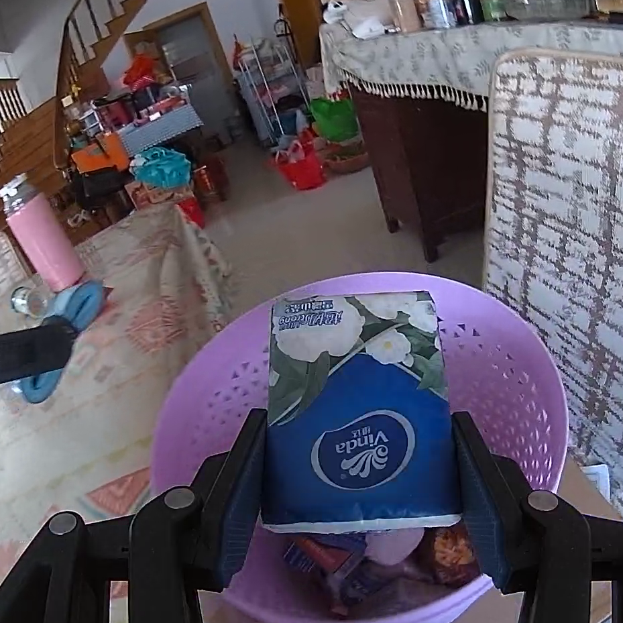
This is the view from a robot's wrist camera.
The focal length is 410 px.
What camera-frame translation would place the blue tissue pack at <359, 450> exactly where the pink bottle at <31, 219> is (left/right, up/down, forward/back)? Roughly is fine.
left by 450 mm, then up by 163 mm, then forward by 324 mm
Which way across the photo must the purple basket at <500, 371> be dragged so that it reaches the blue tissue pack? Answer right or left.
left
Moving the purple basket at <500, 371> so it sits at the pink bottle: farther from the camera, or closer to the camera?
farther
